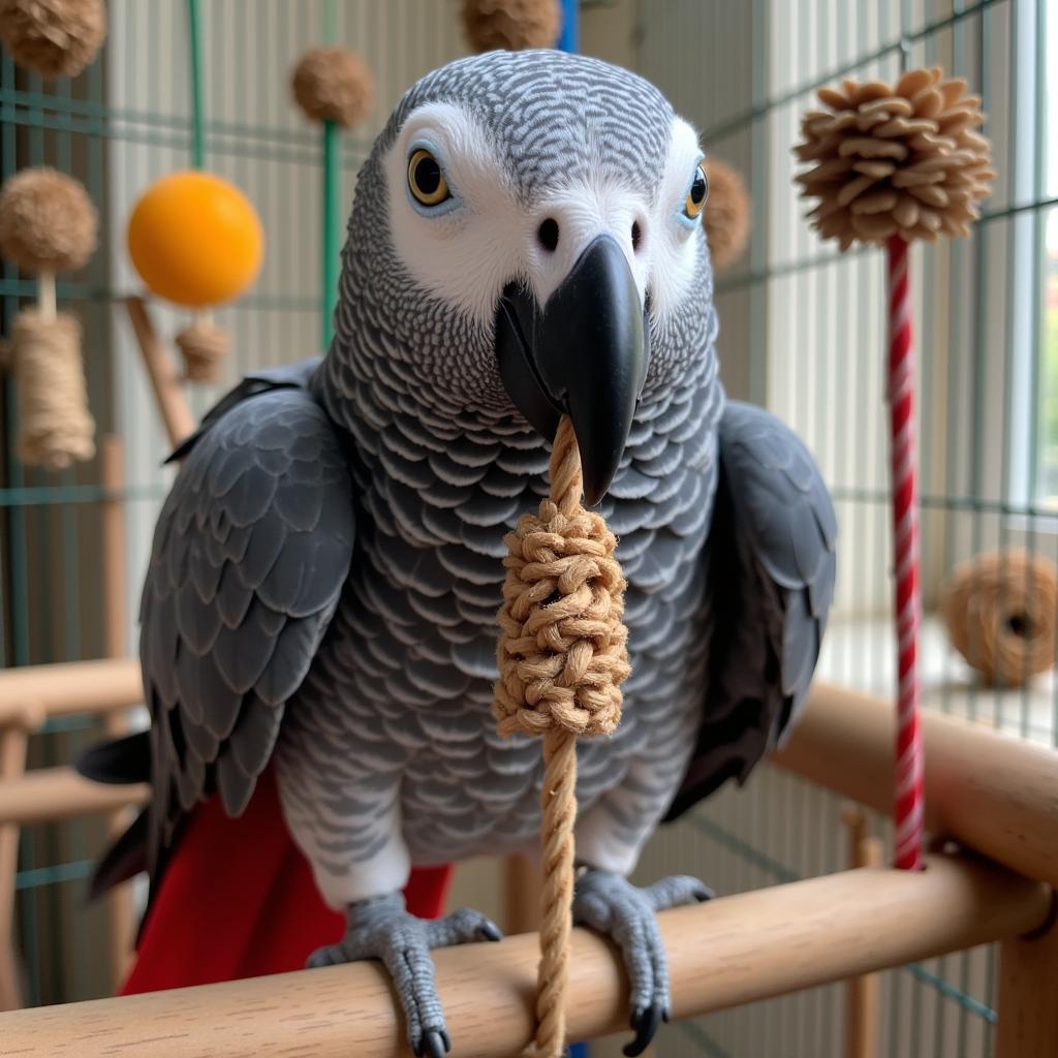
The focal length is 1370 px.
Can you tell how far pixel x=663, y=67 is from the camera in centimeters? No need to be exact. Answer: 80
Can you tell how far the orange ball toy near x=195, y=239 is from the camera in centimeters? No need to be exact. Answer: 54
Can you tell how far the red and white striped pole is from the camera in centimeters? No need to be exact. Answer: 40
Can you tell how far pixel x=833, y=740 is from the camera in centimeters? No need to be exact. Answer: 47
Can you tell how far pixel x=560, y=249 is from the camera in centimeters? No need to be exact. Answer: 31
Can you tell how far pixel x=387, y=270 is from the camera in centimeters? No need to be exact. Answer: 36
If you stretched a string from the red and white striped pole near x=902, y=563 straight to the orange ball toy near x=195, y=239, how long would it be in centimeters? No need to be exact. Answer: 31
